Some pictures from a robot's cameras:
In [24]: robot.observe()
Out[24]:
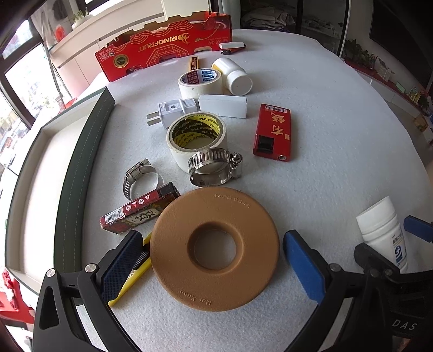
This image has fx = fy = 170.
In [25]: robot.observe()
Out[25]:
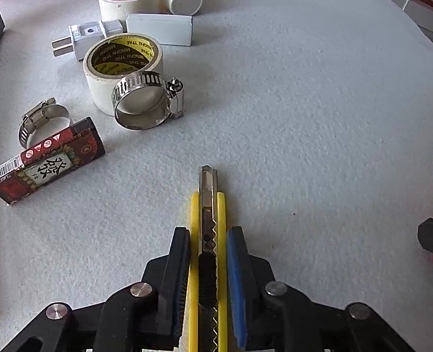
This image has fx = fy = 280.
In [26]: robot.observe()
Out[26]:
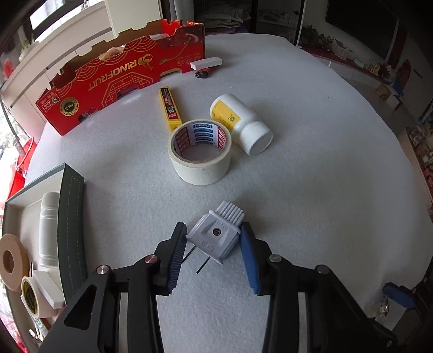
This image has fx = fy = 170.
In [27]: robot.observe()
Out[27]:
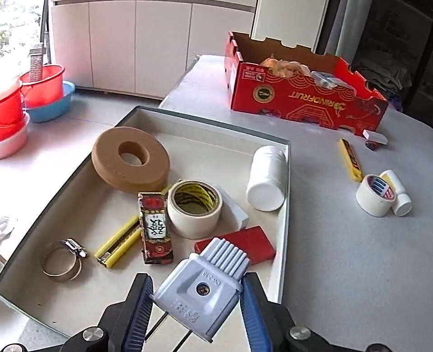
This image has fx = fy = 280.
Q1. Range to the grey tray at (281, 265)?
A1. 0.207 metres

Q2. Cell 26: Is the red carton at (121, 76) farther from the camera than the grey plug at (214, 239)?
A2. yes

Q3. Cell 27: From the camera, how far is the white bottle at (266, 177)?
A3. 0.271 metres

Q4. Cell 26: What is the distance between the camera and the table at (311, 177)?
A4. 0.145 metres

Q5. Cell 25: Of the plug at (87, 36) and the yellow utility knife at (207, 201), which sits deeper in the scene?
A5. the plug

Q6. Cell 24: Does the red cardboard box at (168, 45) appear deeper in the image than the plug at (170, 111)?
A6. yes

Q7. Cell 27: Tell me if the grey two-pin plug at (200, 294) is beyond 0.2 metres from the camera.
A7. no

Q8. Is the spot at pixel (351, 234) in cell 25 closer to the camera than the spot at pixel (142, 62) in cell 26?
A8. yes

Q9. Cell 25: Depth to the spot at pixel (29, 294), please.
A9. 0.105 metres

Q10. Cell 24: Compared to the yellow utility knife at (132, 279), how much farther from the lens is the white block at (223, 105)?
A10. 0.054 metres

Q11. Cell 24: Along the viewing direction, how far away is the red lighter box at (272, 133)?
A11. 0.142 metres

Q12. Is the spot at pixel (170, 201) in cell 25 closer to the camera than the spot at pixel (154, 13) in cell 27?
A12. yes

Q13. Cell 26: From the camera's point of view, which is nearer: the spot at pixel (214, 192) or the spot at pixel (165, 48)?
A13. the spot at pixel (214, 192)

